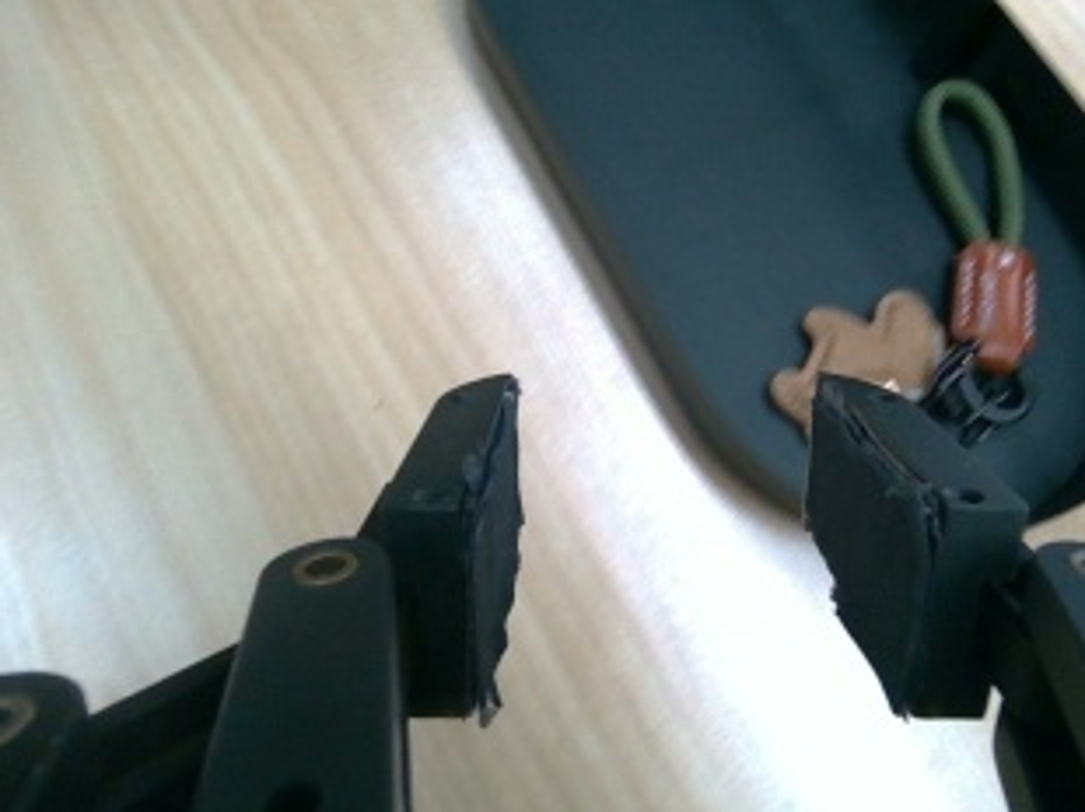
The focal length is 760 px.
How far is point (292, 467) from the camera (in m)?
0.23
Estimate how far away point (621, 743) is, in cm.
20.8
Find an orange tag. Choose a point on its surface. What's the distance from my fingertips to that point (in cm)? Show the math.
Where the fingertips would meet: at (661, 435), depth ≈ 11.2 cm
Orange tag: at (995, 267), depth ≈ 24.3 cm
Ahead = object depth - fingertip depth = 24.3 - 11.2 = 13.1 cm
Right of the fingertips ≈ 11.8 cm
Down from the fingertips ≈ -4.6 cm
Distance = √(ahead² + right² + down²) = √(13.1² + 11.8² + (-4.6)²) = 18.2 cm
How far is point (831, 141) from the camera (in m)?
0.26
